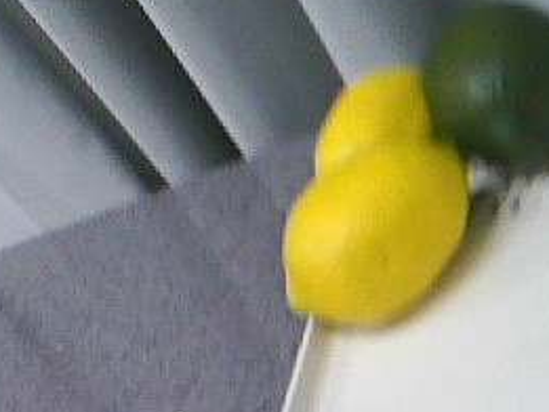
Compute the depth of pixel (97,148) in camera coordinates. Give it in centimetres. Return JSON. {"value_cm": 70.8}
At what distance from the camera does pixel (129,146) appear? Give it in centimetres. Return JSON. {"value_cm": 72.7}
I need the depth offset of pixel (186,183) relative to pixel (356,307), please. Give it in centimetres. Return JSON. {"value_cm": 24.8}
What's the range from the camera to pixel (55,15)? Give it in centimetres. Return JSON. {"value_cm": 63.3}
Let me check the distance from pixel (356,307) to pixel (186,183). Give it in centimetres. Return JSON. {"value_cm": 27.1}
